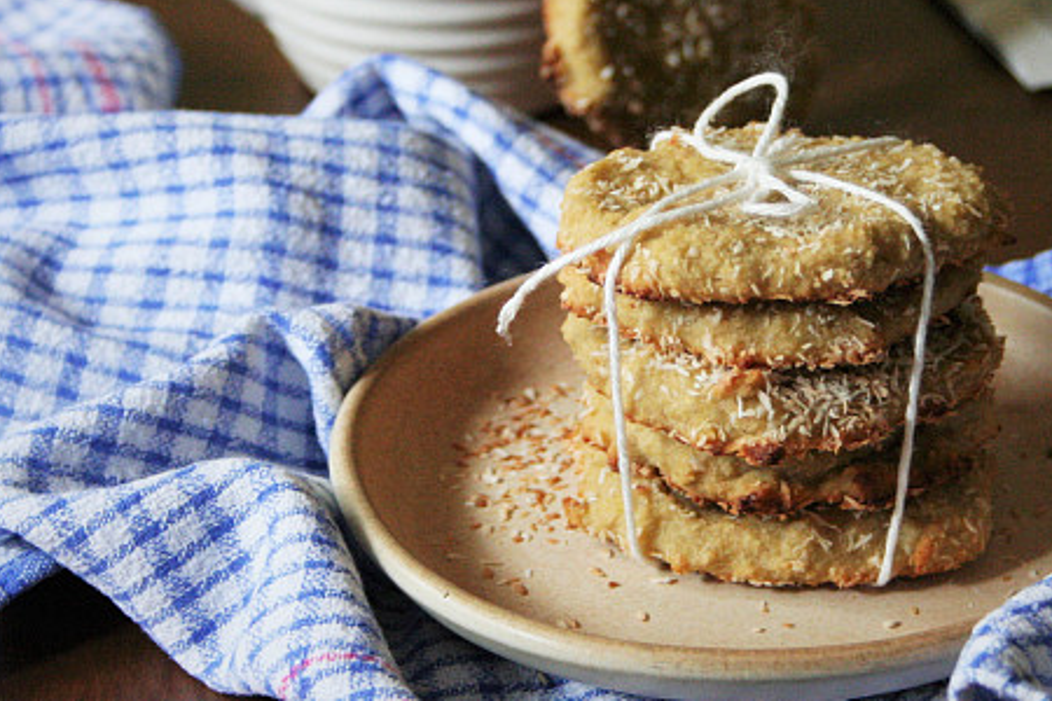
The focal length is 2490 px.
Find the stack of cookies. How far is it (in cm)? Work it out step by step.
Position in the image: (784, 368)
Endpoints: (658, 143), (905, 573)
Span in pixels = sqrt((905 - 658)^2 + (573 - 143)^2) = 496 px
Actual span: about 8.3 cm
Depth = focal length * actual span / span in pixels = 2490 * 8.3 / 496 = 41.7 cm
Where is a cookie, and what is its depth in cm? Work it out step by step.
Position in the image: (784, 246)
Endpoints: (559, 227), (1004, 218)
Span in pixels = sqrt((1004 - 559)^2 + (227 - 218)^2) = 445 px
Actual span: about 7.3 cm
Depth = focal length * actual span / span in pixels = 2490 * 7.3 / 445 = 40.8 cm
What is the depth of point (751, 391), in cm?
41.1
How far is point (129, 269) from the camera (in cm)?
54.0
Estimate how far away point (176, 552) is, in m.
0.431
